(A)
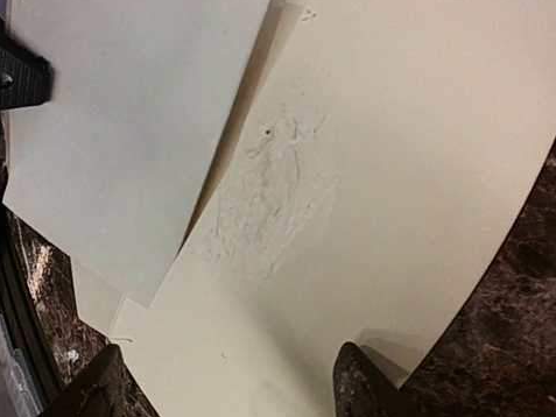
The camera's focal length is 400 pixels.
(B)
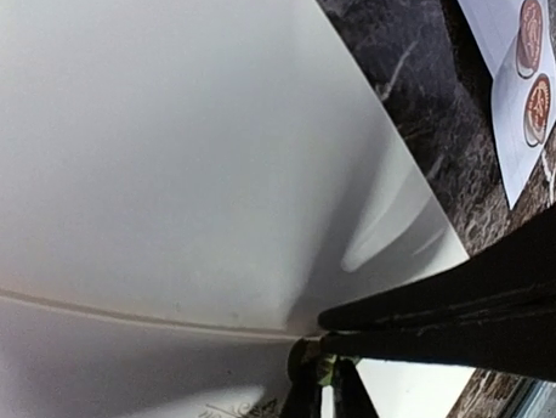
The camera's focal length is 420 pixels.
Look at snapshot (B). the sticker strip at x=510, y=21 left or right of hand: right
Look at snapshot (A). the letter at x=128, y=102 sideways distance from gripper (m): left 0.036
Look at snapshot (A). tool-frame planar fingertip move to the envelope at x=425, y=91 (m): right 0.049, up 0.064
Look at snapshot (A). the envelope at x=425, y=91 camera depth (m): 0.090
